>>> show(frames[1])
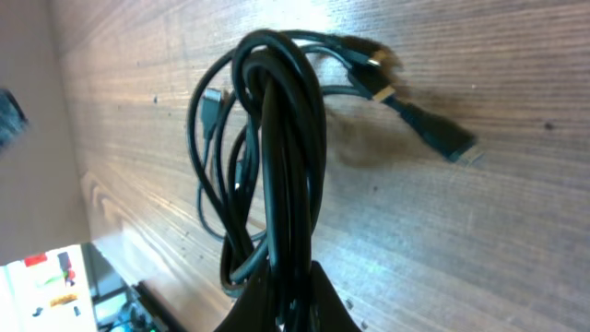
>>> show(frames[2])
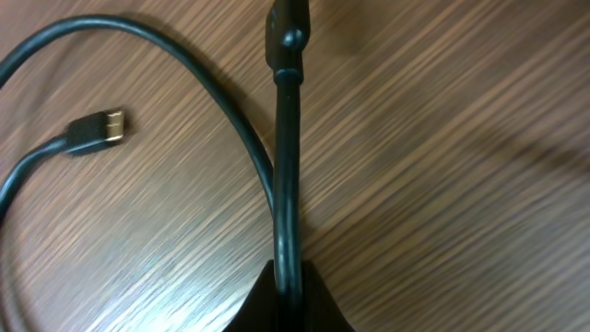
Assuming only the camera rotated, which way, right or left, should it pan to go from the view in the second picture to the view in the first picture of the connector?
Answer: left
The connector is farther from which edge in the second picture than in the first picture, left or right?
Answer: right
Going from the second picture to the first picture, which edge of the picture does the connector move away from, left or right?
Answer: left
